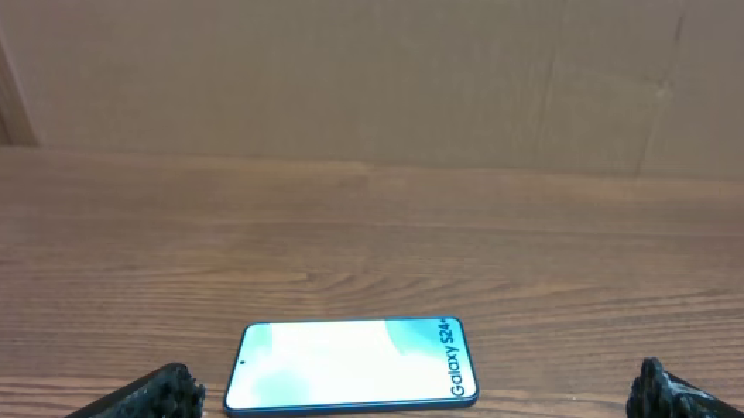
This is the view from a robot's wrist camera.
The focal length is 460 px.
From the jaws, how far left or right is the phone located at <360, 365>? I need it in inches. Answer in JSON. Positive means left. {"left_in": 1.5}
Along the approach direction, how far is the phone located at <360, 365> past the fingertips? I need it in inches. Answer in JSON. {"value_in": 6.3}
